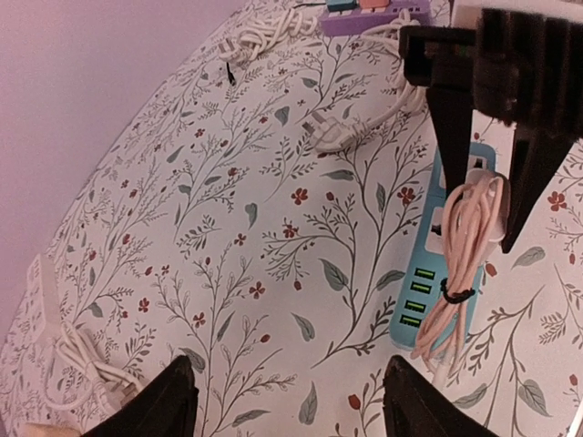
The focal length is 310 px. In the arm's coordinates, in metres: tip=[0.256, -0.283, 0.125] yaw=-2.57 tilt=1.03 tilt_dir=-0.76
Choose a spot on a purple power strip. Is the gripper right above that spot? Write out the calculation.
Purple power strip: pixel (352, 22)
Spot straight below the gripper: (355, 378)
Error right in the image ≈ 0.056 m
Error up in the image ≈ 0.420 m
Image right, in the arm's axes = (cos(yaw), sin(yaw)) = (cos(-2.57), sin(-2.57)) = (-0.841, -0.541)
Image up, in the arm's axes = (-sin(yaw), cos(yaw)) = (0.541, -0.841)
Move = error right * image right + error up * image up = 0.056 * (-0.841, -0.541) + 0.420 * (0.541, -0.841) = (0.180, -0.384) m
New position = tip + move = (0.256, -0.283) + (0.180, -0.384) = (0.436, -0.667) m
Length of the move = sqrt(0.180^2 + (-0.384)^2) = 0.424 m
Lined up (within 0.02 m)? 0.424 >= 0.02, so no
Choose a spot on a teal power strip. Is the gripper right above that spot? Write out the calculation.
Teal power strip: pixel (420, 295)
Spot straight below the gripper: (355, 378)
Error right in the image ≈ 0.049 m
Error up in the image ≈ 0.046 m
Image right, in the arm's axes = (cos(yaw), sin(yaw)) = (cos(-2.57), sin(-2.57)) = (-0.841, -0.541)
Image up, in the arm's axes = (-sin(yaw), cos(yaw)) = (0.541, -0.841)
Move = error right * image right + error up * image up = 0.049 * (-0.841, -0.541) + 0.046 * (0.541, -0.841) = (-0.016, -0.065) m
New position = tip + move = (0.256, -0.283) + (-0.016, -0.065) = (0.240, -0.348) m
Length of the move = sqrt((-0.016)^2 + (-0.065)^2) = 0.067 m
Lined up (within 0.02 m)? 0.067 >= 0.02, so no
